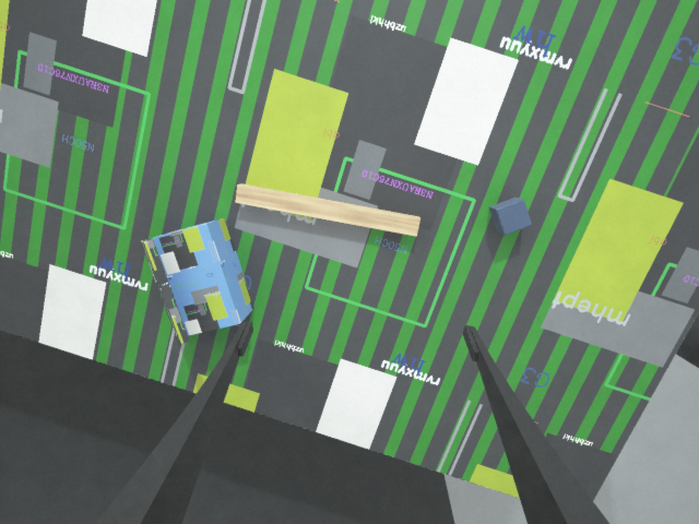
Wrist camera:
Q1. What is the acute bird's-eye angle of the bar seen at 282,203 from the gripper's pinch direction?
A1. 10 deg

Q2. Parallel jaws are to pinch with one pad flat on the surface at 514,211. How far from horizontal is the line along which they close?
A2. 90 deg

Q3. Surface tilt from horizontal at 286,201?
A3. 0 deg

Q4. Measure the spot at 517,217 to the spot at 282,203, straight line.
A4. 20 cm

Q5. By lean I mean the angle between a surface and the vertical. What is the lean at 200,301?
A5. 90 deg

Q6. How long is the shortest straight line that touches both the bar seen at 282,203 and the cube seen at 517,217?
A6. 6 cm

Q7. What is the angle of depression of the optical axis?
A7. 77 deg

